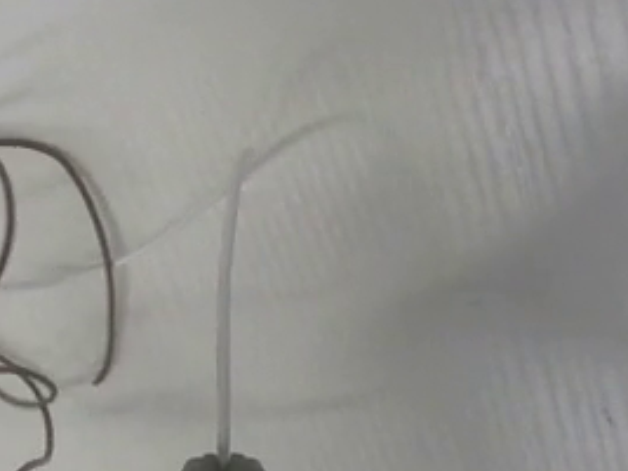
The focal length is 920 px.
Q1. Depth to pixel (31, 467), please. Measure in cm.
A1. 25.8

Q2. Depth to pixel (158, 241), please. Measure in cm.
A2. 22.8

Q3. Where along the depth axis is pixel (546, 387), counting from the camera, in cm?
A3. 19.6

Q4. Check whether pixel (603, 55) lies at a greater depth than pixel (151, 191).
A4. Nope.

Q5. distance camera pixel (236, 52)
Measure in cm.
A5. 21.2

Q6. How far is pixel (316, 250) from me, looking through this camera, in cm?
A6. 21.2

